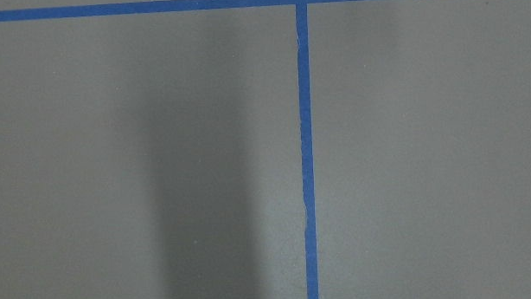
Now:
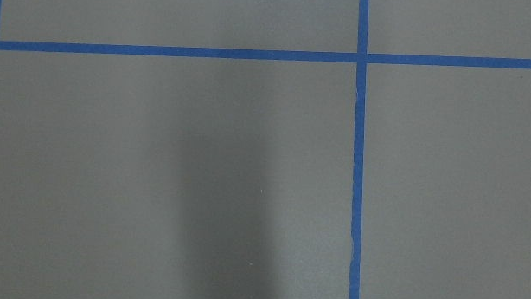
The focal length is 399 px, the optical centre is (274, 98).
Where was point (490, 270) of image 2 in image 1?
[461, 225]
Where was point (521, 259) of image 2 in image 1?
[495, 210]
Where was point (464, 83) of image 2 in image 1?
[421, 17]
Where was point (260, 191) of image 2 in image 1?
[198, 161]
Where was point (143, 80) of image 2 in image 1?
[52, 47]
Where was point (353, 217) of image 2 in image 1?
[304, 181]
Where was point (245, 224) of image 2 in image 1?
[185, 198]
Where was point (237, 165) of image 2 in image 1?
[169, 134]
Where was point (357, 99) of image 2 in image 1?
[299, 47]
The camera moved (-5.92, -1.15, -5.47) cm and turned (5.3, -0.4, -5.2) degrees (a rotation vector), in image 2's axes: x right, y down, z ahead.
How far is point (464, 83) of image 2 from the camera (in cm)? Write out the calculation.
Match in image 1: (421, 17)
Lens distortion: small
Without the rotation = (421, 17) rotated by (-5.3, 0.4, 5.2) degrees = (427, 68)
Shift in x = 427 - 464 = -37 px
Pixels from centre = 427 - 274 = 153 px
Depth = (focal length * move right - pixels from centre * move ahead) / shift = (399 * (-5.92) - 153 * (-5.47)) / (-37) = (-2362.08 - (-836.91)) / (-37) = -1525.17 / (-37) = 41.2 cm
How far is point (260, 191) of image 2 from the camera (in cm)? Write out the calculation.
Match in image 1: (198, 161)
Lens distortion: small
Without the rotation = (198, 161) rotated by (-5.3, 0.4, 5.2) degrees = (192, 192)
Shift in x = 192 - 260 = -68 px
Pixels from centre = 192 - 274 = -82 px
Depth = (focal length * move right - pixels from centre * move ahead) / shift = (399 * (-5.92) - (-82) * (-5.47)) / (-68) = (-2362.08 - 448.54) / (-68) = -2810.62 / (-68) = 41.3 cm
